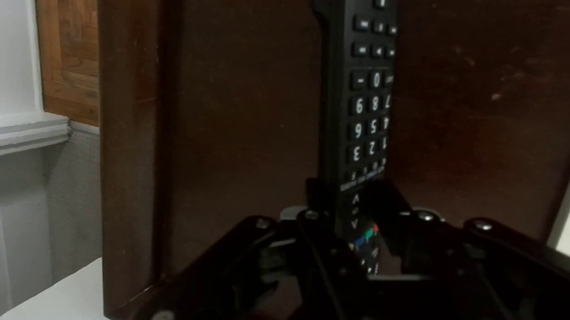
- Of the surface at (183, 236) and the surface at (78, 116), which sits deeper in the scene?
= surface at (78, 116)
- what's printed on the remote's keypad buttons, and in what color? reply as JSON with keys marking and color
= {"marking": "digits", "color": "white"}
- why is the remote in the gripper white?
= The remote isn't white, it's black.
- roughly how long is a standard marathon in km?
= A marathon is about 42.2 km long.
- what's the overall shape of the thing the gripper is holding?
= It's a long, narrow bar.
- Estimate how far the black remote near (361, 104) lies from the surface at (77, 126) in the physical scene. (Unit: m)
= 1.42
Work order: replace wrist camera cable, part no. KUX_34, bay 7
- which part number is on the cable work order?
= The part number is KUX_34.
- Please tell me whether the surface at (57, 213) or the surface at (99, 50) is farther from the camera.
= surface at (57, 213)
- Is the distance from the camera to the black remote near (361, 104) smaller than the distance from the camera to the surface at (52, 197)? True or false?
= True
